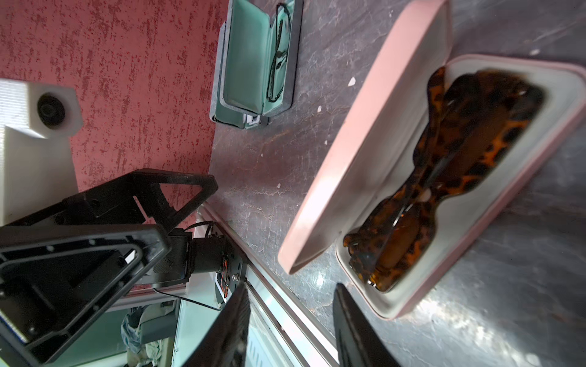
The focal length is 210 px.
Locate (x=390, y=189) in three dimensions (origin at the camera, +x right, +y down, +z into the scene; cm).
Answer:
(7.9, 0.7, 16.1)

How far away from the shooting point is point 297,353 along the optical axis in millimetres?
234

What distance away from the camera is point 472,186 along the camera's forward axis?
12.3 centimetres

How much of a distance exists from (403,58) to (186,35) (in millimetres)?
718

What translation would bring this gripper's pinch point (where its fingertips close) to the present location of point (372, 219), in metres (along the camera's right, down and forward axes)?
(0.062, -0.023, 0.058)

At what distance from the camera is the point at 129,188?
19.3cm

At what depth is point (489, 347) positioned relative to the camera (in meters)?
0.113

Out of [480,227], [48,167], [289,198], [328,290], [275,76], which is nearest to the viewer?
[480,227]

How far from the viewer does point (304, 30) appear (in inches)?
11.63

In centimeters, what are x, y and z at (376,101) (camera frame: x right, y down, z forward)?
(4.2, -3.5, 9.8)

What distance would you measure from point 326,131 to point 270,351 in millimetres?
273

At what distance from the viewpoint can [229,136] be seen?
50.9cm

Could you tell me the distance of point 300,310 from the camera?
237 mm

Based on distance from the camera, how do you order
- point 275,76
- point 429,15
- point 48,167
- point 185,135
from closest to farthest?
point 429,15
point 48,167
point 275,76
point 185,135

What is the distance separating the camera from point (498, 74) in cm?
11.5

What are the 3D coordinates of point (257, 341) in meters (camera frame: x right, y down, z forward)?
(-0.045, 0.216, 0.296)

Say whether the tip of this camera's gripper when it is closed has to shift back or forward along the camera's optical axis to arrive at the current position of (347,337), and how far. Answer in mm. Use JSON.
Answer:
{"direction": "back", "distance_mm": 24}

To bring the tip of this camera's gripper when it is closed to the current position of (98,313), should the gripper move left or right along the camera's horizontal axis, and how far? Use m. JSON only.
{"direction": "left", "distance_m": 0.101}

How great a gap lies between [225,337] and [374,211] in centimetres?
12.5

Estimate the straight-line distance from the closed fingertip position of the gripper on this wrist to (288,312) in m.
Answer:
0.188

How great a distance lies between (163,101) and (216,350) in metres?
0.703

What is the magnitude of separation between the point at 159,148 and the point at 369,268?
0.664 meters

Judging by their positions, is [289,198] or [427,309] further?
[289,198]

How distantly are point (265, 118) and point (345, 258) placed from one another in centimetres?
24.5

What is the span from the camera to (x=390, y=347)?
154 millimetres

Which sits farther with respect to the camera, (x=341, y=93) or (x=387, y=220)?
(x=341, y=93)

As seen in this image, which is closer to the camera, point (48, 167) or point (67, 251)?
point (67, 251)
